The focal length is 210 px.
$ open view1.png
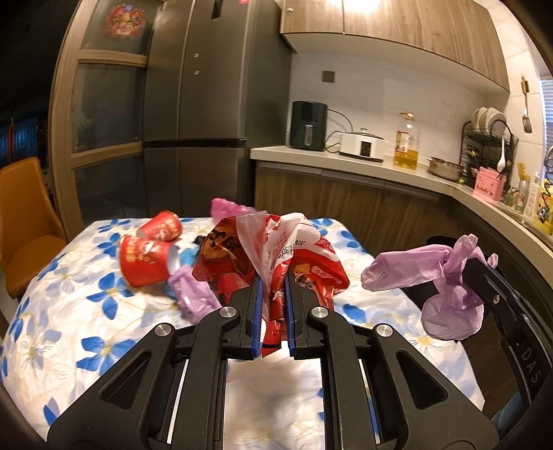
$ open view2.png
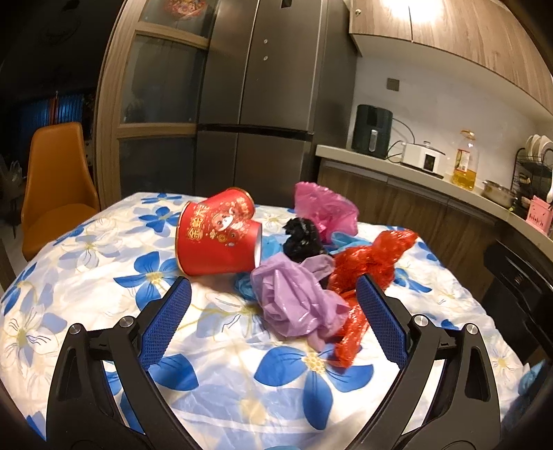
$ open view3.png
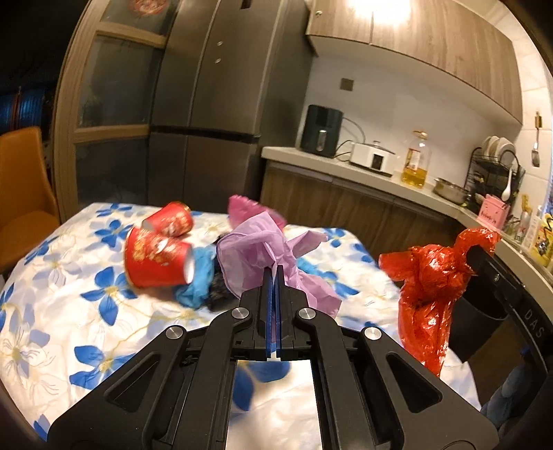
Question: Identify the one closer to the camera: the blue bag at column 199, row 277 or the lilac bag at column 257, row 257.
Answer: lilac bag

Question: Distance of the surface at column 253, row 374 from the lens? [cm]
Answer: 17.9

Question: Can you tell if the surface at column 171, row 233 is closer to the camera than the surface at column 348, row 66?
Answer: Yep

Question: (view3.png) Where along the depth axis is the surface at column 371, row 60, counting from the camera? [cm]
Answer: 96.0

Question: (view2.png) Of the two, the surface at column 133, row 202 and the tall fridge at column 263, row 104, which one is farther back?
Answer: tall fridge at column 263, row 104

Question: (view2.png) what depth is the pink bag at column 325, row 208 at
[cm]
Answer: 33.6

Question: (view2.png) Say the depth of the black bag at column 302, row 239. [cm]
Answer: 22.3

